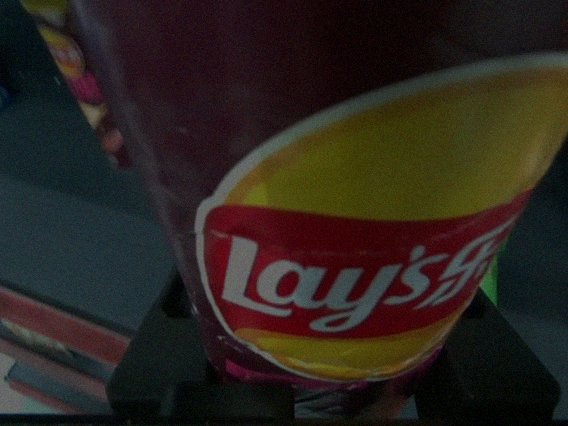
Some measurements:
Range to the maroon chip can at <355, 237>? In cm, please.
4.6 centimetres.

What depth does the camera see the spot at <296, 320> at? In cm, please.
5.8 centimetres.

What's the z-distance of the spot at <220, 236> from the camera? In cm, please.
5.0 centimetres.

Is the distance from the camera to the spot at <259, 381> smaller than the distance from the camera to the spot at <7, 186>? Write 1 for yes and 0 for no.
1

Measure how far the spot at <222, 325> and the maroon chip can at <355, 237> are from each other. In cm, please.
2.9 centimetres.

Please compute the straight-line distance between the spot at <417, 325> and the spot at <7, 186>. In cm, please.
54.2 centimetres.

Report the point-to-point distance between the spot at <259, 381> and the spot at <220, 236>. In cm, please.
3.5 centimetres.

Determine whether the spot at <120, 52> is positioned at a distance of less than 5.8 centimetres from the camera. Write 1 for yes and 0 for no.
1

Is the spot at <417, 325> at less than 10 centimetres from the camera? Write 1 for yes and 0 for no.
1

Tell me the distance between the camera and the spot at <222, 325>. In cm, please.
6.3 centimetres.

